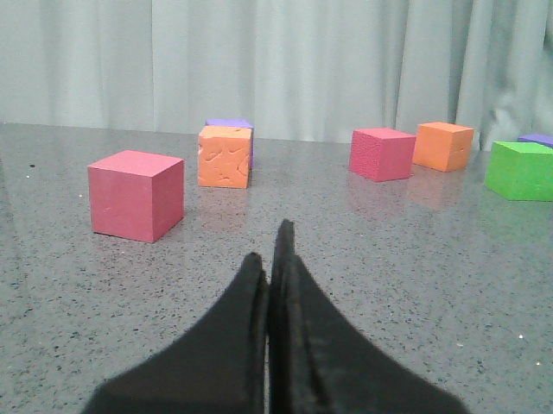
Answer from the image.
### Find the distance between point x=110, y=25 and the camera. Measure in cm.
73.7 cm

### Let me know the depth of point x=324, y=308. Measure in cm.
8.7 cm

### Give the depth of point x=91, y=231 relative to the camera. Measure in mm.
380 mm

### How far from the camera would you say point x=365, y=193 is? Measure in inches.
20.6 in

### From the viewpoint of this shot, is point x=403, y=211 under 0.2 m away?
no

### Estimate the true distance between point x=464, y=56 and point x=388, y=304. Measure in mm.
600 mm

